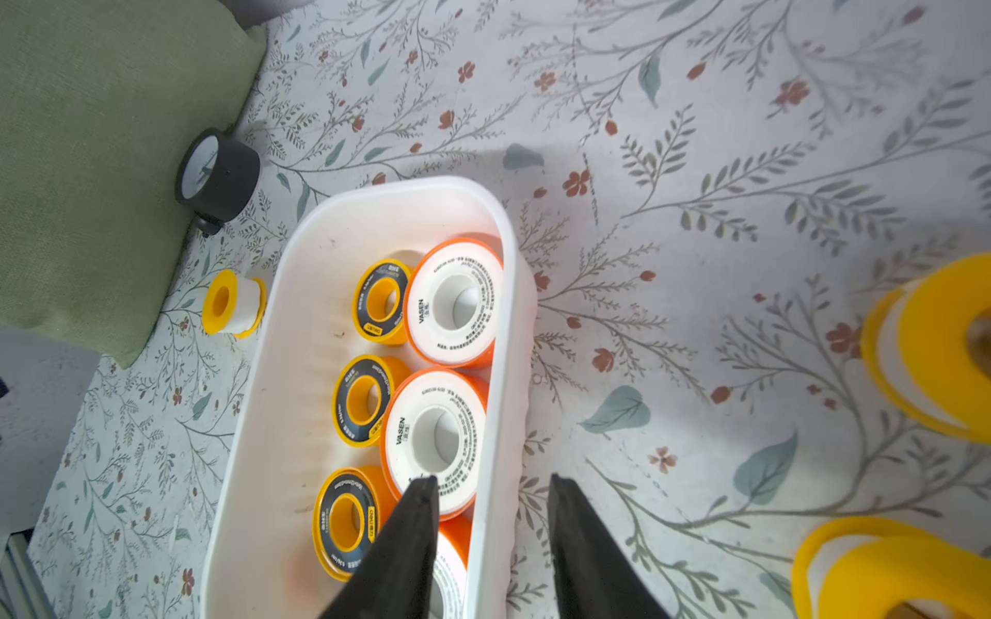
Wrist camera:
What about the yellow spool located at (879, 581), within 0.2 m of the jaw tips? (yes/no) yes
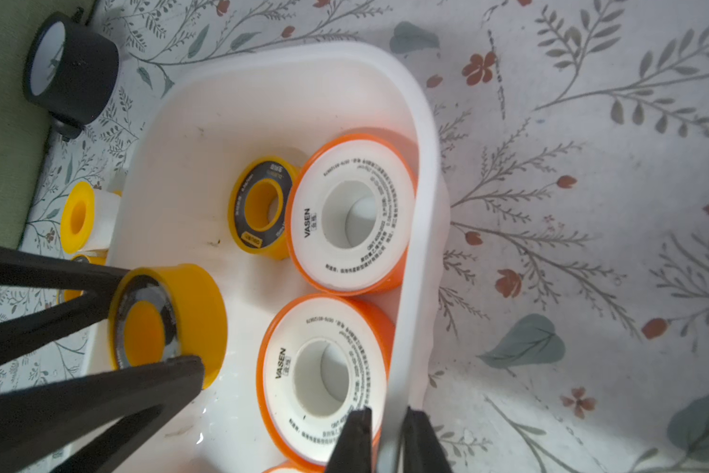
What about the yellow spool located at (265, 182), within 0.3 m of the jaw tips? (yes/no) yes
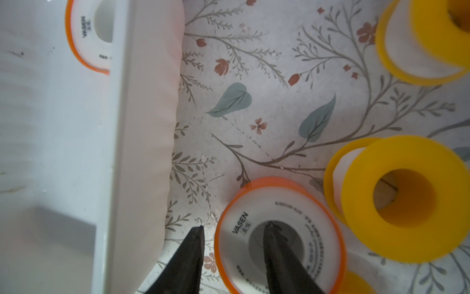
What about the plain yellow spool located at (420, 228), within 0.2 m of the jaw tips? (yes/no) yes
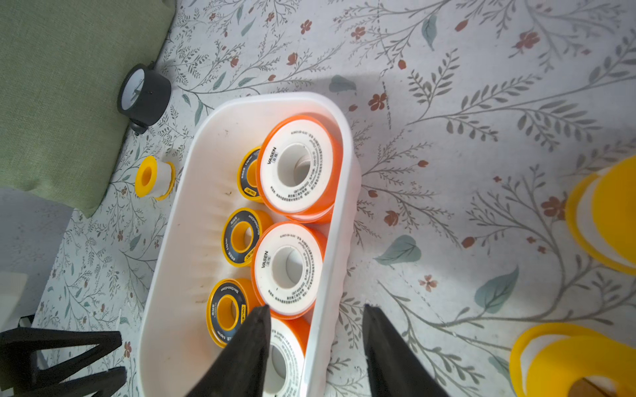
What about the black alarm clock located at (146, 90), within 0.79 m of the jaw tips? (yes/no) yes
